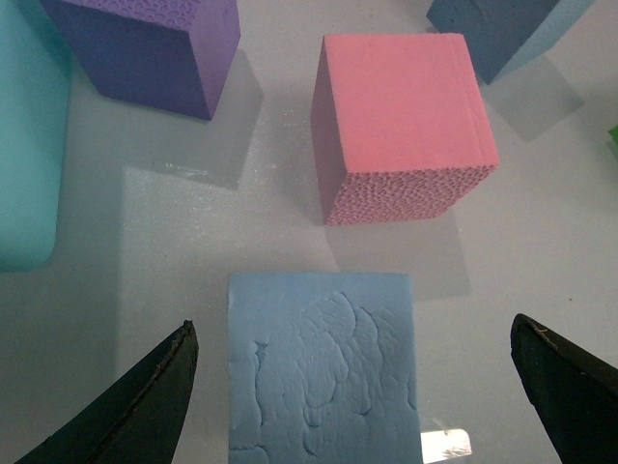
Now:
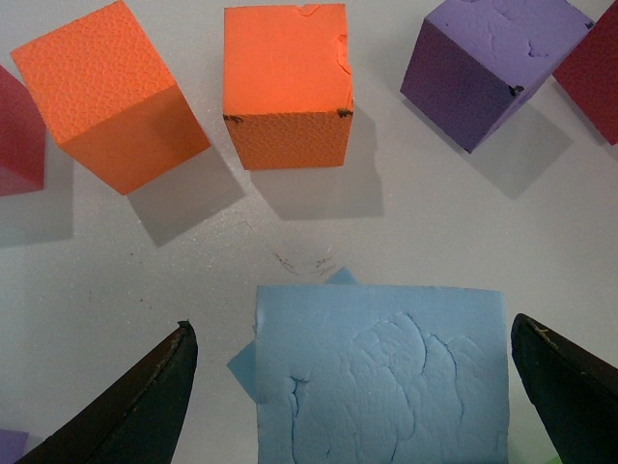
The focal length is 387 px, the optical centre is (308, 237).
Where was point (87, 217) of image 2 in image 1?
out of view
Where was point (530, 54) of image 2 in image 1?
out of view
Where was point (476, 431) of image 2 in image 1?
moved
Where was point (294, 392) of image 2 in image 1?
moved
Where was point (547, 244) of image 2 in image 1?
out of view
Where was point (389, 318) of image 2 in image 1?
moved
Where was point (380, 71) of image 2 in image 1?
out of view
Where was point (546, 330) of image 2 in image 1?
on the gripper
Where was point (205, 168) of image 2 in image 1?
out of view
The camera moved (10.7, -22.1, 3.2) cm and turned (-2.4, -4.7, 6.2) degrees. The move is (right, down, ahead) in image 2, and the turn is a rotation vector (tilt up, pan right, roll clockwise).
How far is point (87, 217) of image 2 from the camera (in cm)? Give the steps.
Match in image 1: out of view, so can't triangulate
Estimated depth ~ 22.7 cm
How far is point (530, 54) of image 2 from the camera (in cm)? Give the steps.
Match in image 1: out of view, so can't triangulate
Estimated depth ~ 17.9 cm
